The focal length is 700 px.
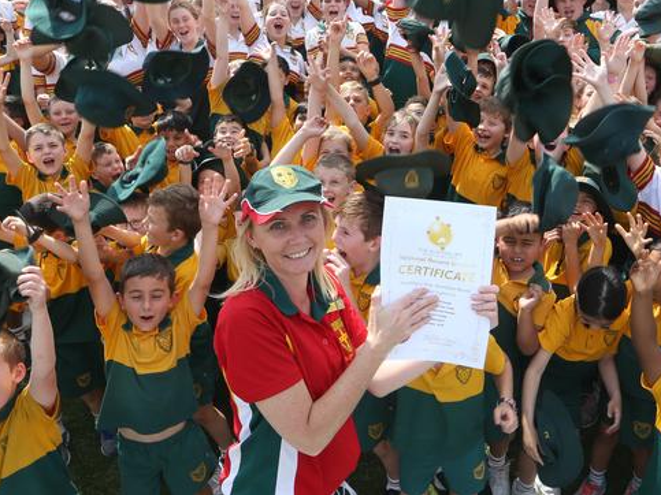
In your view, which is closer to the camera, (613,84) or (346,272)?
(346,272)

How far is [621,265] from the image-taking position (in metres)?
3.94

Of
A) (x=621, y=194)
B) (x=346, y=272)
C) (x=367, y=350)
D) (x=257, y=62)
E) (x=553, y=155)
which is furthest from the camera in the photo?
(x=257, y=62)

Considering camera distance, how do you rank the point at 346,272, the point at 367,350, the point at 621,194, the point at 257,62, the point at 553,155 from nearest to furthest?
the point at 367,350
the point at 346,272
the point at 621,194
the point at 553,155
the point at 257,62

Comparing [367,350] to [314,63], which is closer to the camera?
[367,350]

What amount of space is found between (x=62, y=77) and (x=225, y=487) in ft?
6.54

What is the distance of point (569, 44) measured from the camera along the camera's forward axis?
401 cm

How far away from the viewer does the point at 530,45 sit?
2082 mm

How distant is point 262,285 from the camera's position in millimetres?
1889

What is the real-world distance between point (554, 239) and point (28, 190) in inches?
129

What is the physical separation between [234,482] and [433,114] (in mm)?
2870

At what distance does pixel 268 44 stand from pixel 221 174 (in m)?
2.27

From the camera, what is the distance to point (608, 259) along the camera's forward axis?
3.54 m

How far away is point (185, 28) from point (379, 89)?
5.39ft

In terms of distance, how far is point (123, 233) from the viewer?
3845 mm

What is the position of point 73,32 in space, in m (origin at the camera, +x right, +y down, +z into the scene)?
(-0.73, -0.62, 2.01)

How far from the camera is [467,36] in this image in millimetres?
1707

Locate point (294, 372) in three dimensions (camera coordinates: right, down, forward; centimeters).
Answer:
(-9, 32, 179)

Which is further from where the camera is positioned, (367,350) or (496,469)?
(496,469)

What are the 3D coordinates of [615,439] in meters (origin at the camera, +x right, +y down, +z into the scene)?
(1.45, 0.98, 3.51)

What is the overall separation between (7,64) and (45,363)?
5564mm

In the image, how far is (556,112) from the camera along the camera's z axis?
216 cm

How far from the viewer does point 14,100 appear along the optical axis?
5.72m
